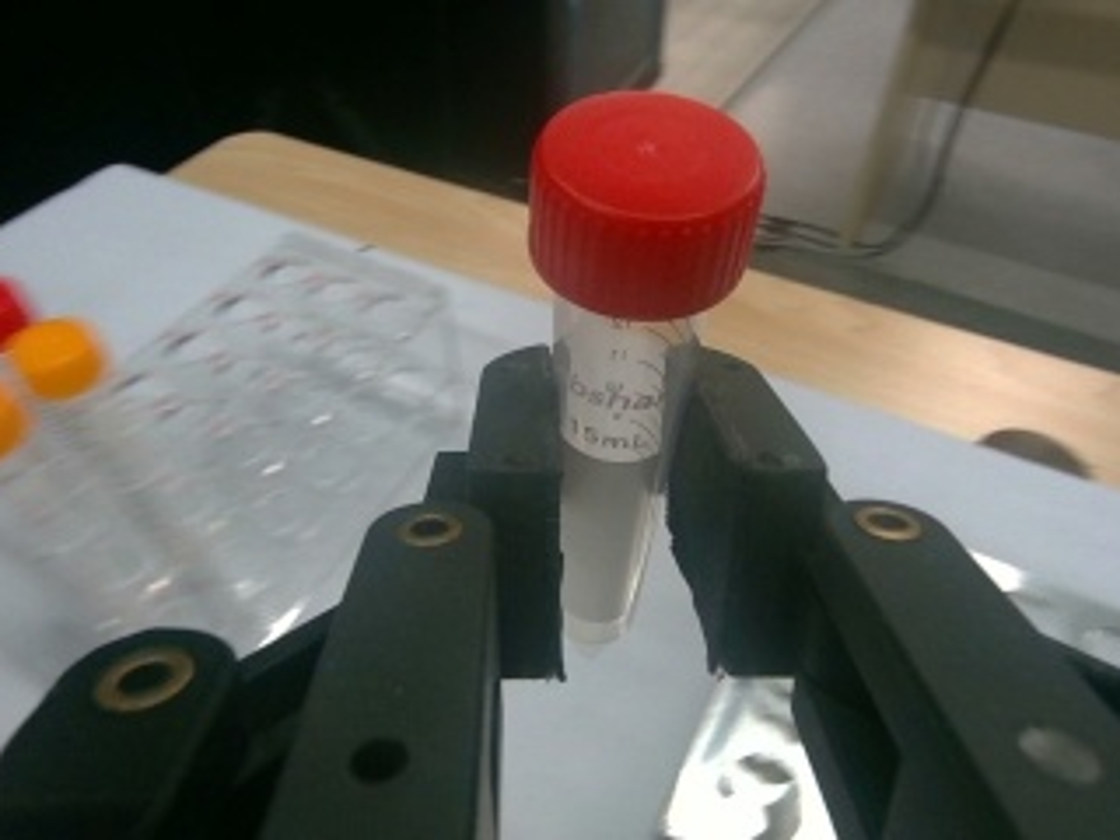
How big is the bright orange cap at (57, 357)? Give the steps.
Real span: about 2.0 cm
Edges: (41, 325), (76, 394)
Span in the image = sqrt((76 - 41)^2 + (394 - 325)^2) = 77 px
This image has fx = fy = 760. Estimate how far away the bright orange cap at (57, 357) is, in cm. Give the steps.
Depth = focal length * real span / span in the image = 760 * 2.0 / 77 = 19.7 cm
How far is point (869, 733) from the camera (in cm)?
6.8
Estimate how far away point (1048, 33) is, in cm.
114.5
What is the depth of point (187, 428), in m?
0.241
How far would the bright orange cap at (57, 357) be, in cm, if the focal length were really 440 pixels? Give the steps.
Depth = focal length * real span / span in the image = 440 * 2.0 / 77 = 11.4 cm
